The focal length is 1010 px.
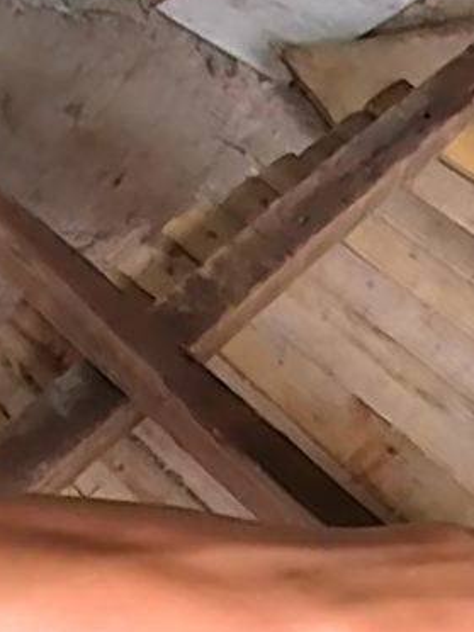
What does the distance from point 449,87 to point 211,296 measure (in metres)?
0.21

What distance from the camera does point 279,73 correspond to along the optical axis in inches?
48.85

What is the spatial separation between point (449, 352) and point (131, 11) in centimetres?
95.4

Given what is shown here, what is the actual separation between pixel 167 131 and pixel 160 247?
0.71m

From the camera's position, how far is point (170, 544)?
0.26 m

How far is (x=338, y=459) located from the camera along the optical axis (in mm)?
456

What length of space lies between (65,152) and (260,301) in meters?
0.70

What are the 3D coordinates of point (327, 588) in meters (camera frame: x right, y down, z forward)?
(0.024, 0.072, 0.271)

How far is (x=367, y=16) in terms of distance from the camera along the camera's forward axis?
136.4 centimetres

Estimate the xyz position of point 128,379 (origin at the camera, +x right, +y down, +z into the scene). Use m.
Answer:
(-0.044, 0.026, 0.409)

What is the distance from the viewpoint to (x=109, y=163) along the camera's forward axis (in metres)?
1.13

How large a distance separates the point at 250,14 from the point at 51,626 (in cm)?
118.4

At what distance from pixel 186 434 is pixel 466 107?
0.29 metres

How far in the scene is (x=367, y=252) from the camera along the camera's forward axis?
53.1 centimetres

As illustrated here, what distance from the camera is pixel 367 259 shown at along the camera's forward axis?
0.53 meters

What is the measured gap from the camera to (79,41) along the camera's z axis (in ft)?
4.18

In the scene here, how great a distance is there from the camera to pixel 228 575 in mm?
258

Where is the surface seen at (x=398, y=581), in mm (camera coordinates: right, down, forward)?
(44, 74, 284)
